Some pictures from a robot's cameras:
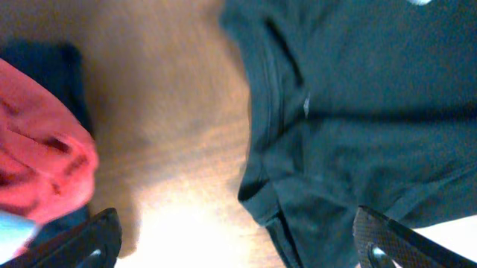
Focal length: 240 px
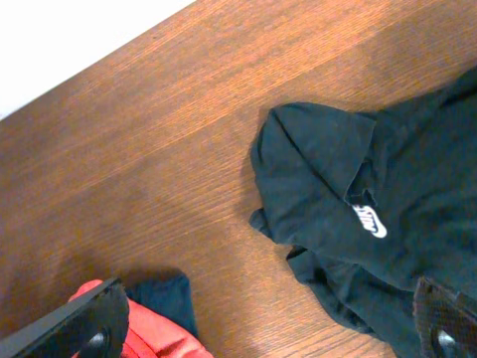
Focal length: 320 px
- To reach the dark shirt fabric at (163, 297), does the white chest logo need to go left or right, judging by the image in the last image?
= left
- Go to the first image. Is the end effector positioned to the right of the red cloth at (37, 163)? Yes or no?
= Yes.
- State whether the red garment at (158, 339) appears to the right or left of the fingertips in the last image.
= left
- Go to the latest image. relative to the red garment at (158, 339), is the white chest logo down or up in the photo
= up
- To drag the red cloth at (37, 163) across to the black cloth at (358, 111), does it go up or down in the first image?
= up
